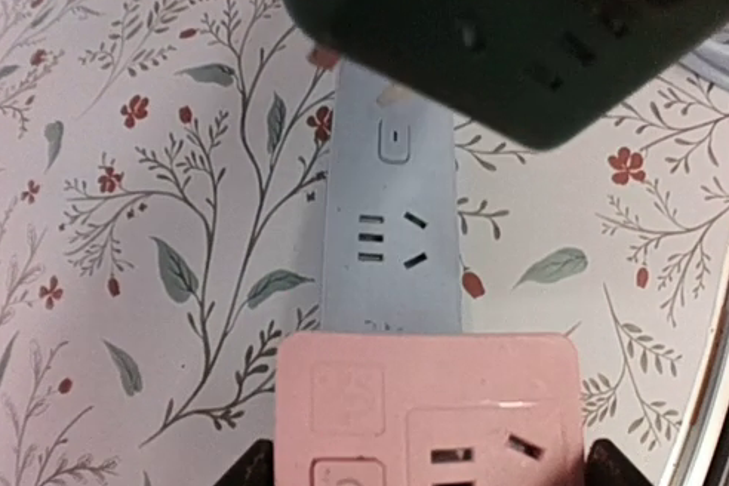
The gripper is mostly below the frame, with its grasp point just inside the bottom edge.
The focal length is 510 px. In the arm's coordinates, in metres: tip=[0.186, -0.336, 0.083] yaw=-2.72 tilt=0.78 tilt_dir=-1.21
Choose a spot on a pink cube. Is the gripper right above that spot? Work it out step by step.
Pink cube: at (451, 448)
Where the gripper would land: (433, 472)
Gap right in the picture ~ 0.002 m
Gap up in the picture ~ 0.007 m
Picture right, in the arm's axes = (cos(yaw), sin(yaw)) = (cos(-2.72), sin(-2.72)) = (-0.912, -0.409)
Picture up, in the arm's axes = (-sin(yaw), cos(yaw)) = (0.409, -0.912)
Move = gap right * picture right + gap up * picture up = 0.002 * (-0.912, -0.409) + 0.007 * (0.409, -0.912) = (0.001, -0.007) m
New position = tip + move = (0.186, -0.336) + (0.001, -0.007) = (0.187, -0.343) m
Length of the move = sqrt(0.001**2 + (-0.007)**2) = 0.007 m
Lined up (within 0.02 m)? 0.007 < 0.02, so yes
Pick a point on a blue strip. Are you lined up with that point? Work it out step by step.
Blue strip: at (391, 218)
Where the gripper would land: (433, 472)
Gap right in the picture ~ -0.011 m
Gap up in the picture ~ 0.072 m
Picture right, in the arm's axes = (cos(yaw), sin(yaw)) = (cos(-2.72), sin(-2.72)) = (-0.912, -0.409)
Picture up, in the arm's axes = (-sin(yaw), cos(yaw)) = (0.409, -0.912)
Move = gap right * picture right + gap up * picture up = -0.011 * (-0.912, -0.409) + 0.072 * (0.409, -0.912) = (0.039, -0.061) m
New position = tip + move = (0.186, -0.336) + (0.039, -0.061) = (0.225, -0.397) m
Length of the move = sqrt(0.039**2 + (-0.061)**2) = 0.072 m
Lined up (within 0.02 m)? 0.072 >= 0.02, so no
